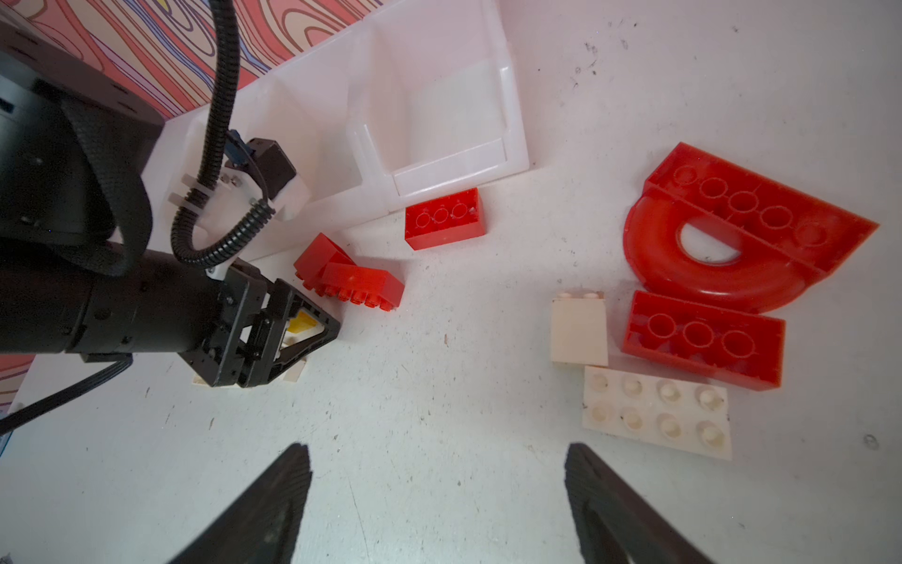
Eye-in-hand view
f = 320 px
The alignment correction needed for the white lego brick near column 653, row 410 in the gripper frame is 0.12 m right and 0.04 m down.
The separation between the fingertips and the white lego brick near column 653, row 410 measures 0.13 m.
